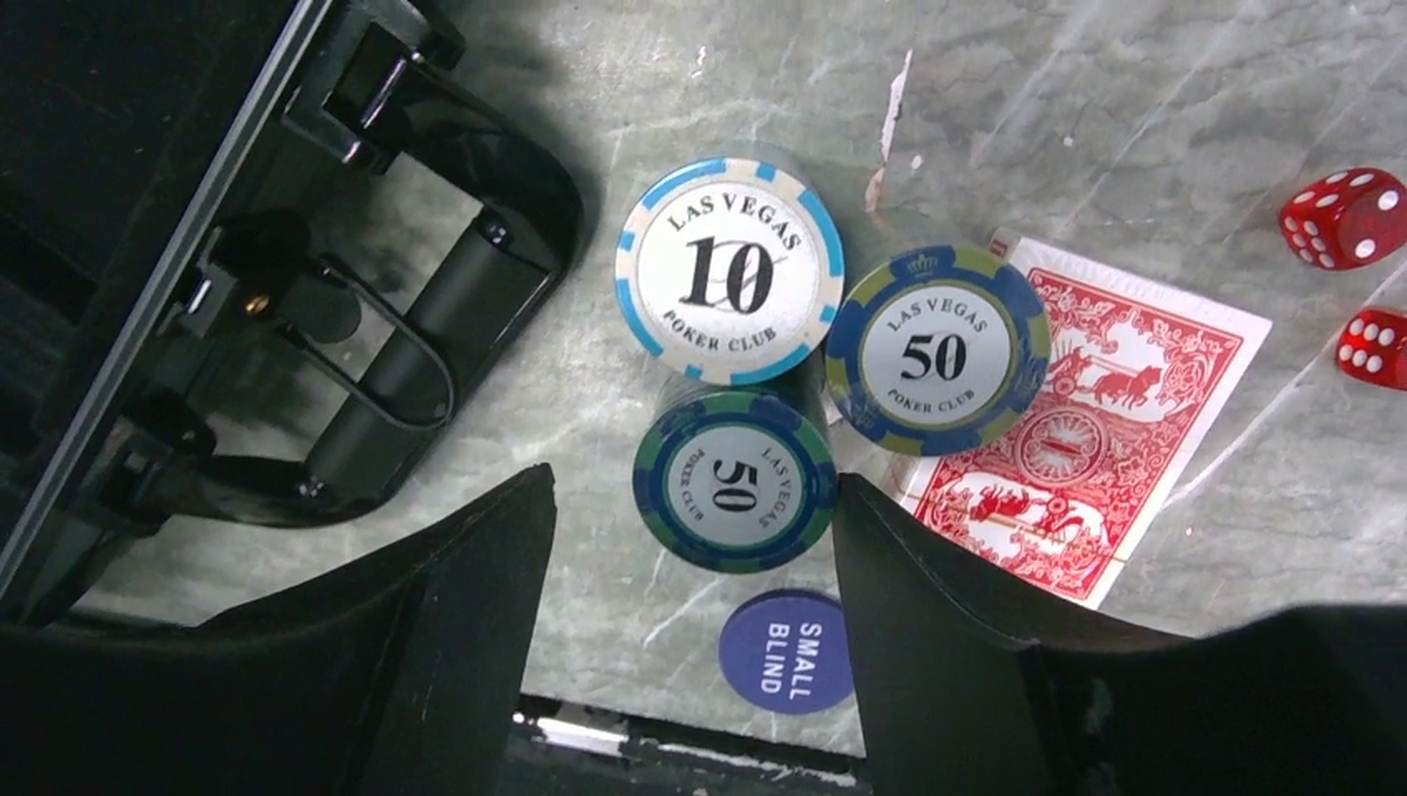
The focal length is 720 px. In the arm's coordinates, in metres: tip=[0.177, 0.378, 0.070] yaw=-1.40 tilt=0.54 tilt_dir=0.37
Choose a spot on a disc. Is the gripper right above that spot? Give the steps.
Disc: at (939, 335)
Going straight down, the gripper lands at: (688, 484)
Error right in the picture ≈ 0.047 m
Error up in the picture ≈ 0.035 m
Picture right, in the arm's axes = (cos(yaw), sin(yaw)) = (cos(-1.40), sin(-1.40)) = (0.170, -0.985)
Picture up, in the arm's axes = (-sin(yaw), cos(yaw)) = (0.985, 0.170)
Move = error right × picture right + error up × picture up = 0.047 × (0.170, -0.985) + 0.035 × (0.985, 0.170) = (0.042, -0.040) m
Target = tip + move = (0.177, 0.378) + (0.042, -0.040) = (0.219, 0.338) m
Length of the move = √(0.042² + (-0.040)²) = 0.058 m
Lined up (within 0.02 m)? 0.058 ≥ 0.02, so no
